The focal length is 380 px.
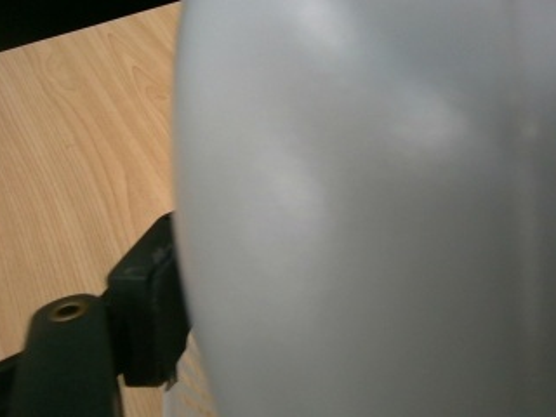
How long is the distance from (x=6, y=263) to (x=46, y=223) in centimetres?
3.4

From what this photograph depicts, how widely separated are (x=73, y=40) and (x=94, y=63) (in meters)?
0.055

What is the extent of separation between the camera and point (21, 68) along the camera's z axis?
0.380 metres

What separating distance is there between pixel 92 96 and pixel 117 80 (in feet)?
0.095

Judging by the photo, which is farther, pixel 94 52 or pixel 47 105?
pixel 94 52

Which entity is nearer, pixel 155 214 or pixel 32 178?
pixel 155 214

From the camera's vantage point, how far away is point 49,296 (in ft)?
0.763

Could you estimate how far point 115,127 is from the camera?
0.325 meters

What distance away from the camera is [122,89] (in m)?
0.357

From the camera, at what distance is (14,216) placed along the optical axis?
10.63 inches

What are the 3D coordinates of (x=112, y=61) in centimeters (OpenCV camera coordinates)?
(-16.8, -14.9, 38.6)

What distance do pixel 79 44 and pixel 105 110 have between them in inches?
4.90

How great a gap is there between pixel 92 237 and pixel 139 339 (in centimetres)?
20.7

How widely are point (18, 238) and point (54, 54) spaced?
23.3 centimetres

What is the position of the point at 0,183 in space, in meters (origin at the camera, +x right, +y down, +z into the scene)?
(-0.208, -0.019, 0.289)

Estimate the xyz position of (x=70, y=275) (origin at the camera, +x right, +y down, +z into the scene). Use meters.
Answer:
(-0.130, 0.042, 0.241)

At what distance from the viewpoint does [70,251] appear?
0.252m

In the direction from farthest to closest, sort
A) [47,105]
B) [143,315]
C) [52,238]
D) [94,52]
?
[94,52]
[47,105]
[52,238]
[143,315]

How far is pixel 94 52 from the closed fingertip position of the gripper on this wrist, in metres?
0.387

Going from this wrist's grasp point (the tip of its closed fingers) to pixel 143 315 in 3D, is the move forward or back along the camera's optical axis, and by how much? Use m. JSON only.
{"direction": "back", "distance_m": 0.037}

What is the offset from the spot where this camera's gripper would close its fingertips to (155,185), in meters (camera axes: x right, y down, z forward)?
(-0.104, -0.024, 0.173)

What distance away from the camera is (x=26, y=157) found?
0.305 metres

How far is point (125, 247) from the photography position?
0.829 ft

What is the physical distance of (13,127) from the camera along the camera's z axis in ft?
1.073

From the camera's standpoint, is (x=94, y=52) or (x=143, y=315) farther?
(x=94, y=52)

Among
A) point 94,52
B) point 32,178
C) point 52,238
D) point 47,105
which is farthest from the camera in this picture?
point 94,52
